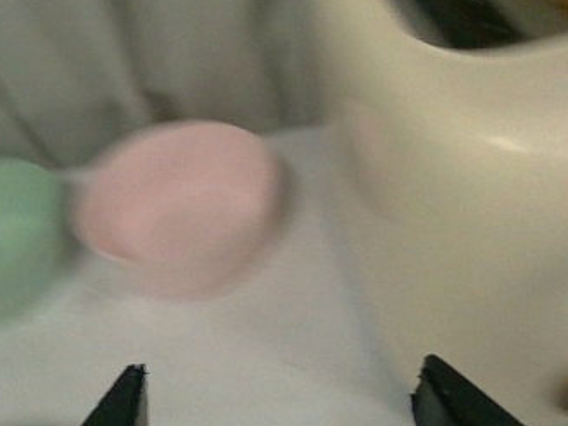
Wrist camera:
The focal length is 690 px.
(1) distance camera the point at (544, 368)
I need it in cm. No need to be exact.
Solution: 25
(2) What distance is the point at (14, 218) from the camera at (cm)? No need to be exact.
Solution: 42
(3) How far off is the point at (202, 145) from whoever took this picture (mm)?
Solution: 411
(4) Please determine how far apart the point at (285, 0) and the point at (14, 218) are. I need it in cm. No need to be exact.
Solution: 21
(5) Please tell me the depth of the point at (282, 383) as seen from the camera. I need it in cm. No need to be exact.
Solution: 31
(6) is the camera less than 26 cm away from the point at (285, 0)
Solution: no
